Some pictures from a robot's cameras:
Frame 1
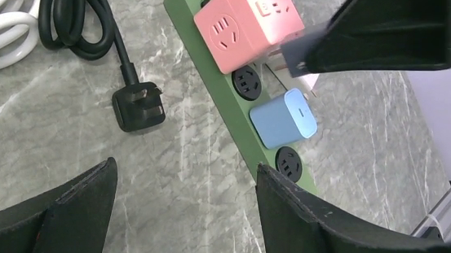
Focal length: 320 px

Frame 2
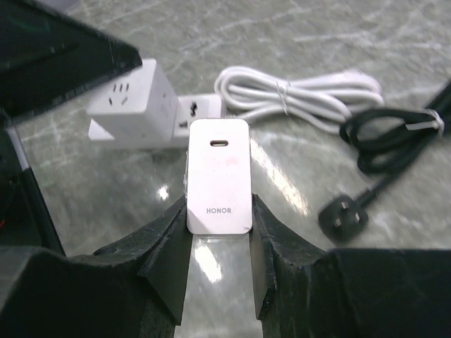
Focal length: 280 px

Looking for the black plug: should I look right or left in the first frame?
left
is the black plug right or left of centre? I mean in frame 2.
right
